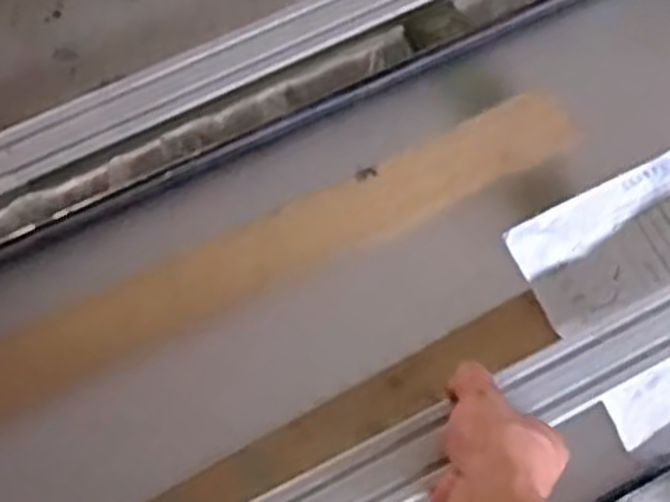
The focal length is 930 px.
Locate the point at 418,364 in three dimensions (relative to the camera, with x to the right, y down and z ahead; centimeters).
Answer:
(6.5, 8.7, 71.0)

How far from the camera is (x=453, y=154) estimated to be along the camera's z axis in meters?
0.786

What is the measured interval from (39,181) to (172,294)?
0.573ft

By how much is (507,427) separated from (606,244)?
9.06 inches

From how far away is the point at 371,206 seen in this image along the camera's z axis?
769 mm

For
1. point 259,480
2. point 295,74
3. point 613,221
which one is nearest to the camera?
point 259,480

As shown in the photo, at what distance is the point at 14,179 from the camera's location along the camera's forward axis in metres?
0.797

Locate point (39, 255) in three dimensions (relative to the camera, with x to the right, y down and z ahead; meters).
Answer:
(-0.236, 0.003, 0.748)

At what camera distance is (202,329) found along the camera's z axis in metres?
0.738

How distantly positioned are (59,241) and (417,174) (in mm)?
298

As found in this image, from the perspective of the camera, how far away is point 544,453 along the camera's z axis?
61.5cm

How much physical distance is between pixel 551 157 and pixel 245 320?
0.995 feet

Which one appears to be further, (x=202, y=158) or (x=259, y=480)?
(x=202, y=158)

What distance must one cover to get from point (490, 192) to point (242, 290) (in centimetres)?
23.4

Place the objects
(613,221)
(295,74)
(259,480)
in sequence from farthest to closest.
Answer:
(295,74), (613,221), (259,480)

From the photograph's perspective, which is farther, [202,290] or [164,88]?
[164,88]

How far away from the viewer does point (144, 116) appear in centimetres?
82.6

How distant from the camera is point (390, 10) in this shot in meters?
0.882

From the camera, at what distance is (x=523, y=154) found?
0.803m

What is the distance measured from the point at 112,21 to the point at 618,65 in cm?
132.6

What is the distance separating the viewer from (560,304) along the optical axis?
0.727m

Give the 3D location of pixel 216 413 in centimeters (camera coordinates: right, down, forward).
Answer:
(-9.8, 13.3, 76.0)
